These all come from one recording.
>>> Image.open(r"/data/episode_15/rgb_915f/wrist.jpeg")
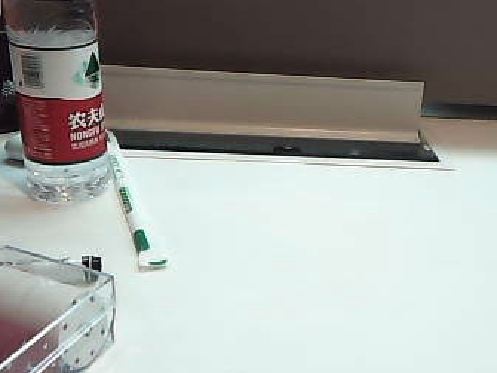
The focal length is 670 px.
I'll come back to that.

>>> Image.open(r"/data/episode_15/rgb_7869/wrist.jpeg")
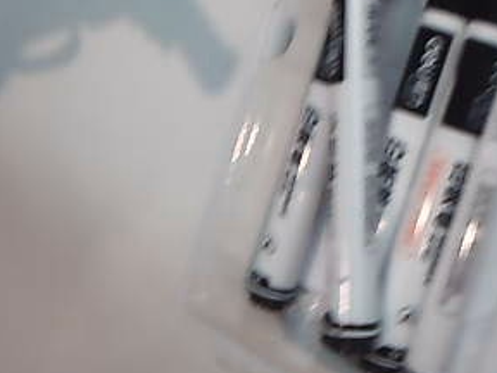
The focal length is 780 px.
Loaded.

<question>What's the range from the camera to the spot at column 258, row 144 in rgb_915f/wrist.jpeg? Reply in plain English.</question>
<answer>From the lens, the spot at column 258, row 144 in rgb_915f/wrist.jpeg is about 26.6 inches away.</answer>
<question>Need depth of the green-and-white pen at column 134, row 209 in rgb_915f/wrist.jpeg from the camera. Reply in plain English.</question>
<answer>The green-and-white pen at column 134, row 209 in rgb_915f/wrist.jpeg is at a depth of 20.6 inches.</answer>
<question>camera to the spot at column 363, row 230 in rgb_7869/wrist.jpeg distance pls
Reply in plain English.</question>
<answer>The depth of the spot at column 363, row 230 in rgb_7869/wrist.jpeg is 9.0 inches.</answer>
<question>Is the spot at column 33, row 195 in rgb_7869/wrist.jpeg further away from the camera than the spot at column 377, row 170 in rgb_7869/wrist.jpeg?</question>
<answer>Yep.</answer>
